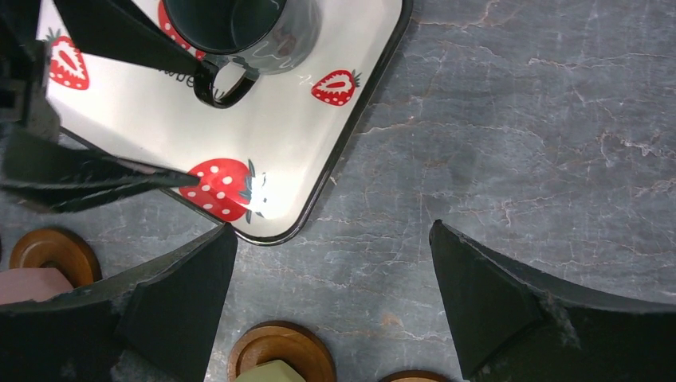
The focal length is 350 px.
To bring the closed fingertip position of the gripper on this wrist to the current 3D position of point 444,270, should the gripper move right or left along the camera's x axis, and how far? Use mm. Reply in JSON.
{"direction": "right", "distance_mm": 43}

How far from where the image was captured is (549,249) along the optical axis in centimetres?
28.3

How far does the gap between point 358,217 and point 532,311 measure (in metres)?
0.239

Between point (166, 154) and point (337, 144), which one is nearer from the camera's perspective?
point (337, 144)

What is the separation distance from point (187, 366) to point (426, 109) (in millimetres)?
253

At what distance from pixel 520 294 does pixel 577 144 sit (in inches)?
9.92

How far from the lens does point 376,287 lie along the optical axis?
31.4 centimetres

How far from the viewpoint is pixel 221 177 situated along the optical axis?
32.7cm

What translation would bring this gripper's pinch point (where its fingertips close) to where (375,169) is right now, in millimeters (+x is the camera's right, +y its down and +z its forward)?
(36, -36, 153)

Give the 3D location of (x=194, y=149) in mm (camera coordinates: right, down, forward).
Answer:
(-136, -41, 329)

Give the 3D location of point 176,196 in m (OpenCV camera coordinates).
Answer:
(-0.151, 0.004, 0.325)

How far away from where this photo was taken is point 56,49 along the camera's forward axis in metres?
0.344

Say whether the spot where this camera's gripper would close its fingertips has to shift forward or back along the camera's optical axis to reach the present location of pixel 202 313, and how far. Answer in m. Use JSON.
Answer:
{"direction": "back", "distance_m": 0.037}

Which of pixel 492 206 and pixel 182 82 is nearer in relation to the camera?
pixel 492 206

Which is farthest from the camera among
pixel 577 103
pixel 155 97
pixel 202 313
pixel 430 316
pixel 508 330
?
pixel 155 97

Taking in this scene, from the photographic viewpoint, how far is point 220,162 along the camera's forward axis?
1.068 feet

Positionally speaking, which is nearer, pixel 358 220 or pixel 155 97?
pixel 358 220

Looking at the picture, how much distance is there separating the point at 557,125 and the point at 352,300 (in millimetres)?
228

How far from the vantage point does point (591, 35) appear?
0.855 ft

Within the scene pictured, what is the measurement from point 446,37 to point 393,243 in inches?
7.01

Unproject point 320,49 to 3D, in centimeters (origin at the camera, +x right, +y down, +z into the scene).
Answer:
(-1.3, -12.3, 29.6)

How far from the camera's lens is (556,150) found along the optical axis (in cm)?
27.4

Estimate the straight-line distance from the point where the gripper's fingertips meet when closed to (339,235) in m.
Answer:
0.167

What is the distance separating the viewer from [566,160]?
0.897ft

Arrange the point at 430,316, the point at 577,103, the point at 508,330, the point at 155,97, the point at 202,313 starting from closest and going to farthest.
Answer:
the point at 508,330, the point at 202,313, the point at 577,103, the point at 430,316, the point at 155,97

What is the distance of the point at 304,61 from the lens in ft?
0.985

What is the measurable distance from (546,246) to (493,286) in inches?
9.24
